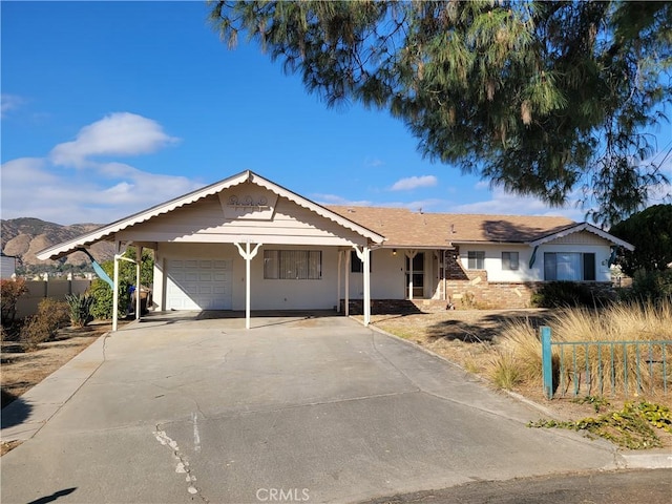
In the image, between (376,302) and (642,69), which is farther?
(376,302)

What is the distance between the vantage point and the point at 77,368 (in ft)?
30.1

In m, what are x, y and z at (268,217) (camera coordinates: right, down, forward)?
(-2.02, -1.02, 14.46)

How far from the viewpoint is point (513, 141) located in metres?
7.50

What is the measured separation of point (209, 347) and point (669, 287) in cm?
1145

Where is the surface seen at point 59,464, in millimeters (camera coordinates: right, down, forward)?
(-2699, 2074, 4723)

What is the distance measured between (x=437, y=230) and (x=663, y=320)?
14290 millimetres

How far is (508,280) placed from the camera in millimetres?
21609

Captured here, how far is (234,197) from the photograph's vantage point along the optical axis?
14.3 meters

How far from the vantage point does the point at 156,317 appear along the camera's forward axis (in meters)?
17.2

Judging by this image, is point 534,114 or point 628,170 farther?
point 628,170

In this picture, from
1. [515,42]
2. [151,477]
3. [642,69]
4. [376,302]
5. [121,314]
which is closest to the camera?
[151,477]

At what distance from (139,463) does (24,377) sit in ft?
16.8

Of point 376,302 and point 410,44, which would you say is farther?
point 376,302

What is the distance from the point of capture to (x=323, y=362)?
953 cm

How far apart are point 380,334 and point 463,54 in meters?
8.59

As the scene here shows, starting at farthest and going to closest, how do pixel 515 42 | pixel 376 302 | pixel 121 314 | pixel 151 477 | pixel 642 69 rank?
pixel 376 302, pixel 121 314, pixel 642 69, pixel 515 42, pixel 151 477

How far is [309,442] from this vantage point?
5.34 m

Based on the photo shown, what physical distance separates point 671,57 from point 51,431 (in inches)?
370

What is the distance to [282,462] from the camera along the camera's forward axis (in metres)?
4.81

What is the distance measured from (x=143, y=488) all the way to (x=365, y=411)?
3.04 metres

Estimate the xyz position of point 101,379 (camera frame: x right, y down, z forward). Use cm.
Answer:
(-402, 218, 829)

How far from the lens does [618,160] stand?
8.02m
